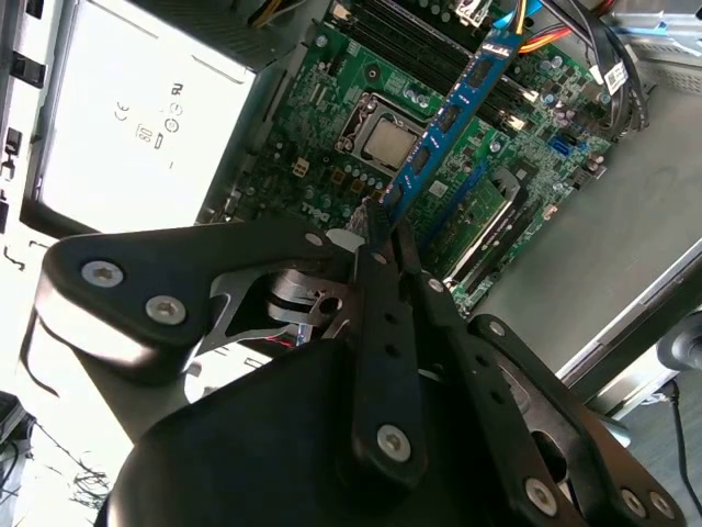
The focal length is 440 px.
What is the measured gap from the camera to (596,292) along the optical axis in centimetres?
29.5

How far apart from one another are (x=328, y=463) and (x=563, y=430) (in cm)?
6.0

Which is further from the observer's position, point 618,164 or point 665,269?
point 618,164

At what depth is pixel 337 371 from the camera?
8.5cm

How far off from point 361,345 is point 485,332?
0.155 ft

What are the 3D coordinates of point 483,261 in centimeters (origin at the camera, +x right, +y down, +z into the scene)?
(12.2, 0.2, 39.8)

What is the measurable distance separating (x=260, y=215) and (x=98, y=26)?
0.682 ft

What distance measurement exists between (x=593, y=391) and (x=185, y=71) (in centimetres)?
28.9

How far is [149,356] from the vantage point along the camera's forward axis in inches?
2.74

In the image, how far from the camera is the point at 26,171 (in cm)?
20.7

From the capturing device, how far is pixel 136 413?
69 millimetres

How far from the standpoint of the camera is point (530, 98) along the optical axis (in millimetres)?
311

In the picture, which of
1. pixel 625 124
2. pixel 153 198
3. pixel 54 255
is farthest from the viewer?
pixel 625 124

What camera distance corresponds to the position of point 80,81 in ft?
0.636

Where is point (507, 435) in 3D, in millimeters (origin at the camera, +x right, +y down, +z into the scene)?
(28, 31, 77)

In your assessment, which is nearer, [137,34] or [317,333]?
[317,333]

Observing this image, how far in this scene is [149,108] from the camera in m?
0.200

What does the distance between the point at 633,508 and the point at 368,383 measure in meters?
0.055

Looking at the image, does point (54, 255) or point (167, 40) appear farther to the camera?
point (167, 40)

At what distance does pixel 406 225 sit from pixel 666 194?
8.89 inches

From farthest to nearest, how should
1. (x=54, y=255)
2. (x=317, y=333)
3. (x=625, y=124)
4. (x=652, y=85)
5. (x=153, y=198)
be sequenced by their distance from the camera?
1. (x=652, y=85)
2. (x=625, y=124)
3. (x=153, y=198)
4. (x=317, y=333)
5. (x=54, y=255)

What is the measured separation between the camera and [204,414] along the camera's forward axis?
6.5 centimetres

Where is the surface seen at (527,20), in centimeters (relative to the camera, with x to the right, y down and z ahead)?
(11.9, -16.1, 29.0)
